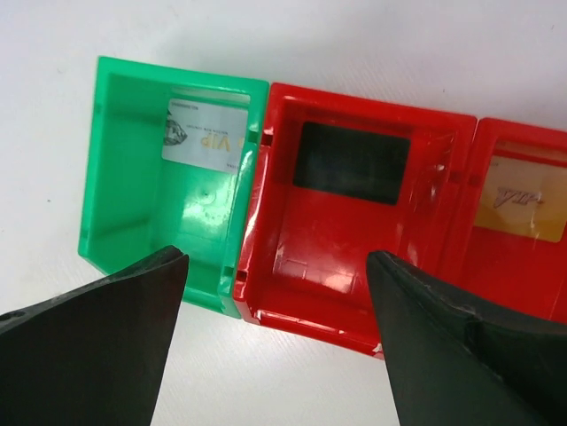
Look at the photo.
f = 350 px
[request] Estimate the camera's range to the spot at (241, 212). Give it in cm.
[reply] 22.1
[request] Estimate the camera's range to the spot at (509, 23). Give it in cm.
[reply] 25.7
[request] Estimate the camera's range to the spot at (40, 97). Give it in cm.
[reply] 33.5
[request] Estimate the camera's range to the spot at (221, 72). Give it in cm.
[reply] 29.5
